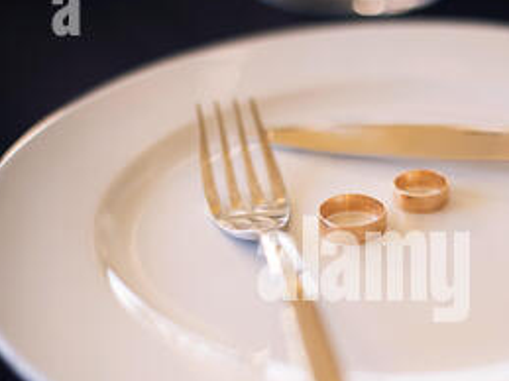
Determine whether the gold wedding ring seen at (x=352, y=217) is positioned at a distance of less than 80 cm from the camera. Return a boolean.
true
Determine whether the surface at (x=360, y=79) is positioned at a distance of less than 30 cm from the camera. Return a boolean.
false
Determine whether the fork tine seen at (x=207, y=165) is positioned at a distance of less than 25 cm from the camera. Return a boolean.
false
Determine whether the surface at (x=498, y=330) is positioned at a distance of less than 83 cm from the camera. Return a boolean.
true
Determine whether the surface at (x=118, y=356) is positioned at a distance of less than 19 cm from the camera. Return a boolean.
false
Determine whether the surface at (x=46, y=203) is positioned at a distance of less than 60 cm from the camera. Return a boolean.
true
